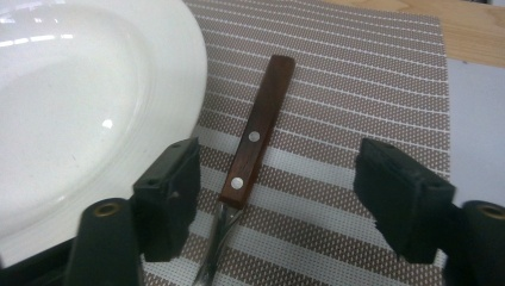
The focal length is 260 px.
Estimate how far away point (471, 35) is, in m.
0.202
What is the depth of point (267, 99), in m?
0.148
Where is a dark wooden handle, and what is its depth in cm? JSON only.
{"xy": [242, 173], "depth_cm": 12.9}
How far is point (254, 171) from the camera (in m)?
0.131
